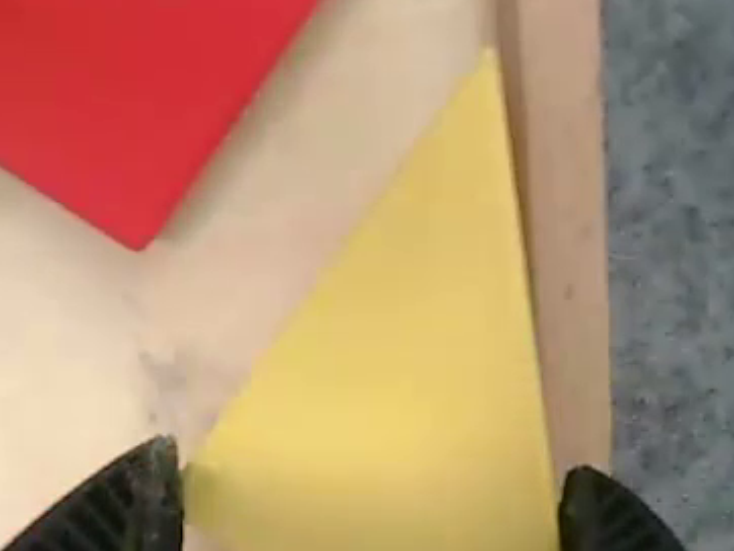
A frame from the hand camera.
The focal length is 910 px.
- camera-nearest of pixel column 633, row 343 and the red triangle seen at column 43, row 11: red triangle seen at column 43, row 11
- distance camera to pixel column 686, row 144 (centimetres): 13.0
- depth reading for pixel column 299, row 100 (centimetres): 11.7
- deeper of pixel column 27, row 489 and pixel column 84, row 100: pixel column 27, row 489
